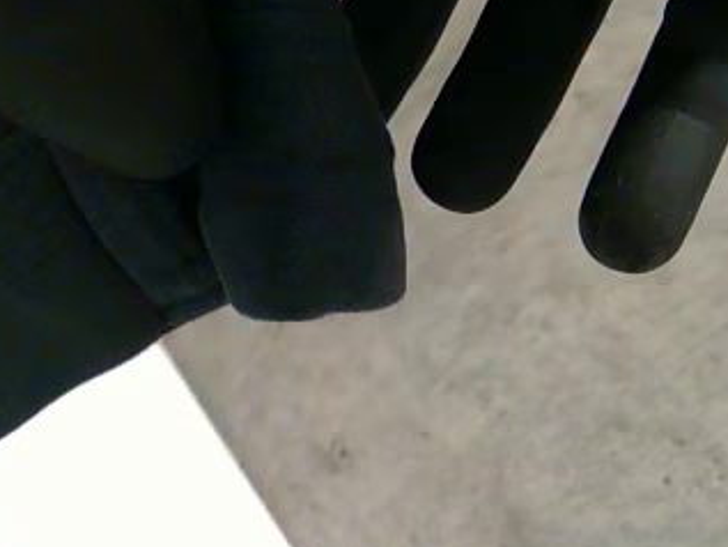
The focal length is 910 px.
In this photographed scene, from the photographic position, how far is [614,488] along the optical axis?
63.2cm

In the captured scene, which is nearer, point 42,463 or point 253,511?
point 42,463

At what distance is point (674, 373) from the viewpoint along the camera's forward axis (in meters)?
0.620

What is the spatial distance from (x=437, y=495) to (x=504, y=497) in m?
0.049

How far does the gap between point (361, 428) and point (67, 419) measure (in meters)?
0.218

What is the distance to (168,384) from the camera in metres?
0.718

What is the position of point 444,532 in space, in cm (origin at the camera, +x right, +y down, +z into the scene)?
(5.9, 18.9, 67.2)

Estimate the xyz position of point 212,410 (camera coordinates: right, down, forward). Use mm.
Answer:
(-123, 110, 735)

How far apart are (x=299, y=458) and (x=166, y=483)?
11.6 cm

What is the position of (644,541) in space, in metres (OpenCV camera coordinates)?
(0.191, 0.183, 0.626)

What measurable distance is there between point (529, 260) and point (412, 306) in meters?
0.094

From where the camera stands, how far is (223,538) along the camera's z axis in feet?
2.114

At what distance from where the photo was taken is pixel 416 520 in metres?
0.679

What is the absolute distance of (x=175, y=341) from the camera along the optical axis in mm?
746

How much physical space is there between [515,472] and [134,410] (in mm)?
278

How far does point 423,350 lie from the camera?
679mm

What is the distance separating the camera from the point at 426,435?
0.677 meters

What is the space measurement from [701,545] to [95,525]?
395 mm

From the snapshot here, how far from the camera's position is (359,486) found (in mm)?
694

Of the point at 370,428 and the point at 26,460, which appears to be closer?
the point at 26,460
